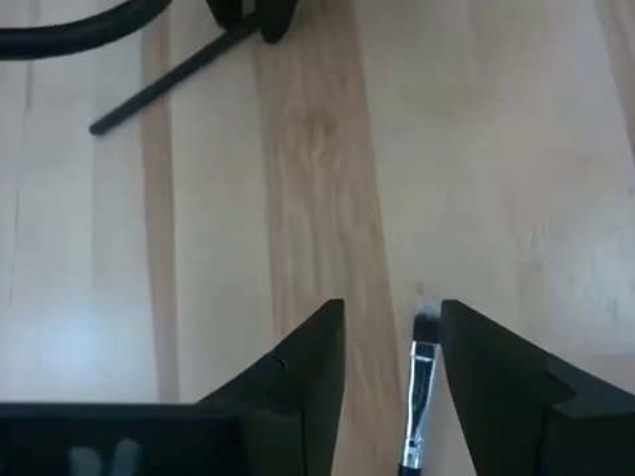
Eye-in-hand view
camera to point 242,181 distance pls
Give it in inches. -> about 7.0 in
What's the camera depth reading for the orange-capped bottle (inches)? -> I don't see an orange-capped bottle.
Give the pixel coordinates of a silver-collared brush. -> 423,377
